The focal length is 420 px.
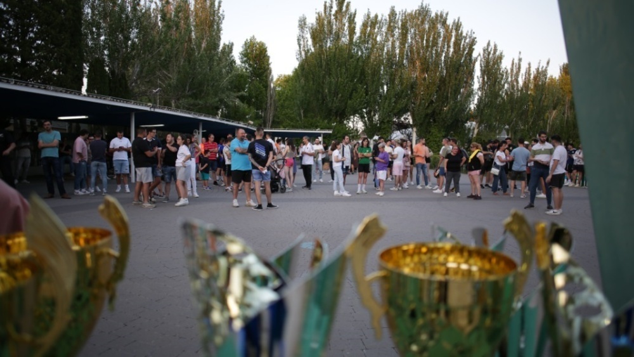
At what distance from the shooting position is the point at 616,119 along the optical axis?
1245mm

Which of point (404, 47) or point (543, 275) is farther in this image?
point (404, 47)

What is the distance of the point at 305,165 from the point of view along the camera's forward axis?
1380 cm

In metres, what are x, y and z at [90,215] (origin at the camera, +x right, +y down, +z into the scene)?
(-4.41, 0.73, 8.09)

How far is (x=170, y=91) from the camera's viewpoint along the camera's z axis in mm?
29766

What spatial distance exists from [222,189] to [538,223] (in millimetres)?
13741

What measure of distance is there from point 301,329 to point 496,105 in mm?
38801

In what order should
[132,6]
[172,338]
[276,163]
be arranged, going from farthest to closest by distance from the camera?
1. [132,6]
2. [276,163]
3. [172,338]

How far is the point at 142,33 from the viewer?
2606 cm

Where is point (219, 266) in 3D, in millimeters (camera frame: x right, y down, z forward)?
(-166, 149, 709)

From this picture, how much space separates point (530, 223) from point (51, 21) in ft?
82.2

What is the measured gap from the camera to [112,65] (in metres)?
25.7

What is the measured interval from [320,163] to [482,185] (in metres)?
6.22

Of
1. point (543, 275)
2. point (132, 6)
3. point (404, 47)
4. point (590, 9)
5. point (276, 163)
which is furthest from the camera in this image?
point (404, 47)

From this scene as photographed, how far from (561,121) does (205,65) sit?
30.3 metres

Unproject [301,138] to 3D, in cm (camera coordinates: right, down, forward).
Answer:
(-142, -365, 3797)

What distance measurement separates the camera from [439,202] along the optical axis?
424 inches

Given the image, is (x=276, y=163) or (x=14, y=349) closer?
(x=14, y=349)

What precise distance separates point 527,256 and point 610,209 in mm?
572

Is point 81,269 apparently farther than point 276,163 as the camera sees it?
No

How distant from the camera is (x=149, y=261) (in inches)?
196

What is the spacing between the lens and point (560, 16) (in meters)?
1.39

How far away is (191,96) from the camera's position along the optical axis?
30.7 meters
